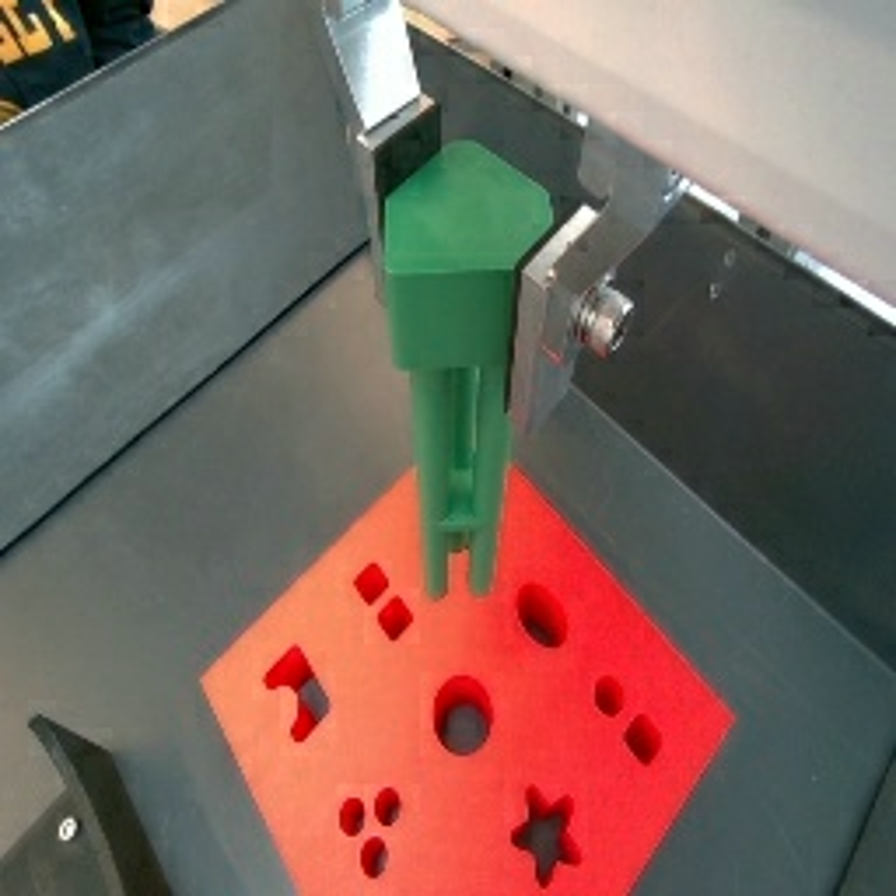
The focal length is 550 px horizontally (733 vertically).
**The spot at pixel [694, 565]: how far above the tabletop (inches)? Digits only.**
0.0

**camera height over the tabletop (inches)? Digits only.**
15.2

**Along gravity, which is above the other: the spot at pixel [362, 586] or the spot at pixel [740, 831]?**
spot at pixel [362, 586]

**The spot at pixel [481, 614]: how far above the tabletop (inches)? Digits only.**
2.0

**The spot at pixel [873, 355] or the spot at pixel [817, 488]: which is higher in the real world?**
spot at pixel [873, 355]

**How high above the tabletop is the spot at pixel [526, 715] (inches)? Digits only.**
2.0

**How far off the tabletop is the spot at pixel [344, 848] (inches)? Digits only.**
2.0

